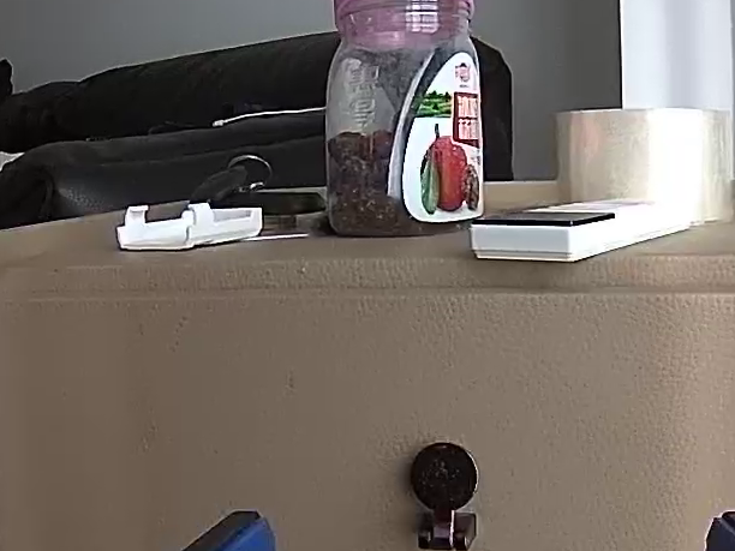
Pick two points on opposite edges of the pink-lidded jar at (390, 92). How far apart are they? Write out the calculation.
Physical size ~ 6.8 cm
Endpoints: (326, 94), (479, 91)
Size in pixels = sqrt((479 - 326)**2 + (94 - 91)**2) = 153 px
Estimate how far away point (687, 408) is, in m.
0.276
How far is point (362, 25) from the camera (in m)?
0.372
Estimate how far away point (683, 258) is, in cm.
28.3
